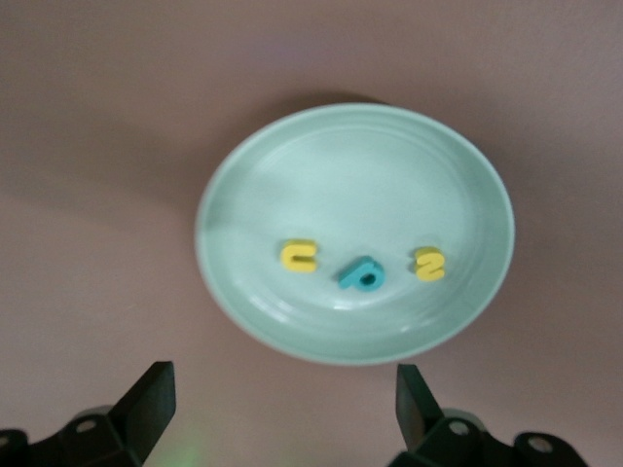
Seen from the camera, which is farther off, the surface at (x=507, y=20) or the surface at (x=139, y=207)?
surface at (x=139, y=207)
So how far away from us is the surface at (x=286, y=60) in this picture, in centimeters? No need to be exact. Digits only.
21
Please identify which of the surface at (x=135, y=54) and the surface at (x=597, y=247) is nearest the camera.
surface at (x=135, y=54)
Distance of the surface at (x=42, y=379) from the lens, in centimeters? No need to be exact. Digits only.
37
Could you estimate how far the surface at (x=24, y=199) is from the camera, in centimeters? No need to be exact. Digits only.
26
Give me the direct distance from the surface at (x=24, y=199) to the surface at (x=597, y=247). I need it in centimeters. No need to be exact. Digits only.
40
